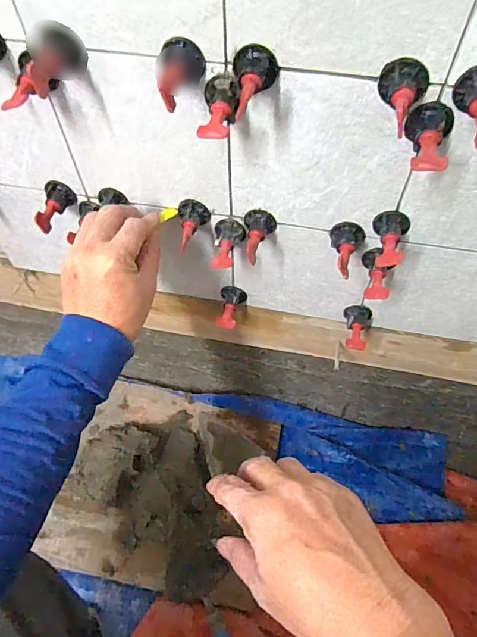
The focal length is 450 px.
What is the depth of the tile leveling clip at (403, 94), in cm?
29.6
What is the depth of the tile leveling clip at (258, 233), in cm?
43.3
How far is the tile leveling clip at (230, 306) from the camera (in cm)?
54.3
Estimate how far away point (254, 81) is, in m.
0.294
